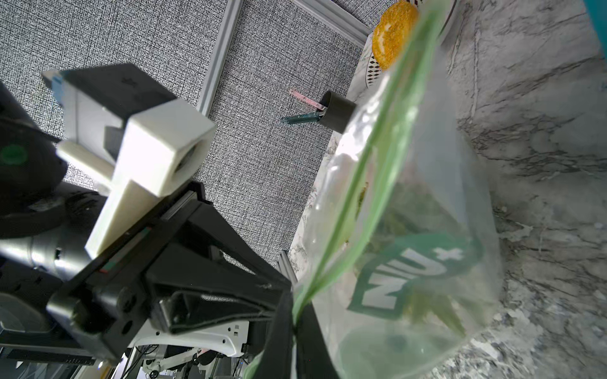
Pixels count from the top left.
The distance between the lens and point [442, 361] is 9 in.
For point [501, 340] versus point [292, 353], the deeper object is point [501, 340].
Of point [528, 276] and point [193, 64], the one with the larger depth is point [193, 64].
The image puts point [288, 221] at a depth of 31 in.
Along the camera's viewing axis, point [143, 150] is 3 in out.
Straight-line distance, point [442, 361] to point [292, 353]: 10 in.
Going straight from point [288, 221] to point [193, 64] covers 22 in.
